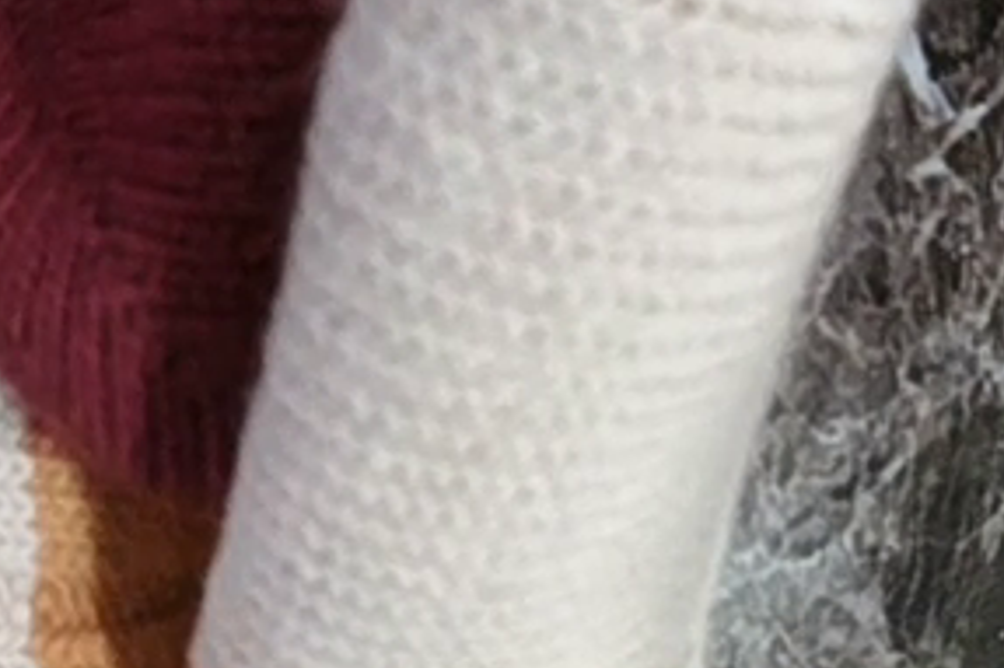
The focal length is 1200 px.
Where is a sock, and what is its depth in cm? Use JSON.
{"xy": [610, 64], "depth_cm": 4.0}
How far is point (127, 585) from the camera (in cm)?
6.7
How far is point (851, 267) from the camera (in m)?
0.107
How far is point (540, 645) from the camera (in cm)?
5.1
